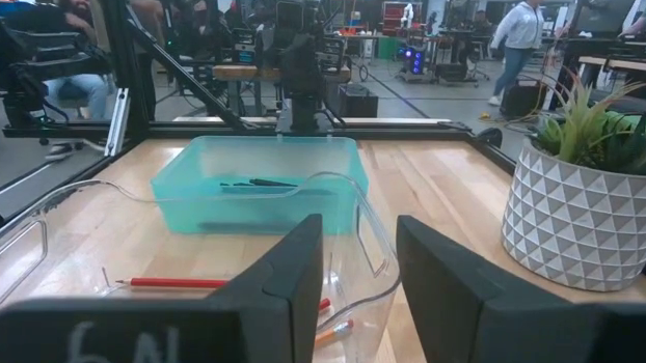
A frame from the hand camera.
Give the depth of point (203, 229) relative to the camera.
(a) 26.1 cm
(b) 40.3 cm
(b)
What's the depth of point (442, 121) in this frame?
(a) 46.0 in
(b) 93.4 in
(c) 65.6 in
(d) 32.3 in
(d)
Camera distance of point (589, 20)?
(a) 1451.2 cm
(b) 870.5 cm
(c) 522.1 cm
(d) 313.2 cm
(d)
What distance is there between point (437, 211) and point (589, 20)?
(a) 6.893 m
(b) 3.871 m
(b)
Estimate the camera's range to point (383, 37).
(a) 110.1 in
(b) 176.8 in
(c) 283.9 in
(b)
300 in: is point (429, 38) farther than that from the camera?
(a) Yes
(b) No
(b)
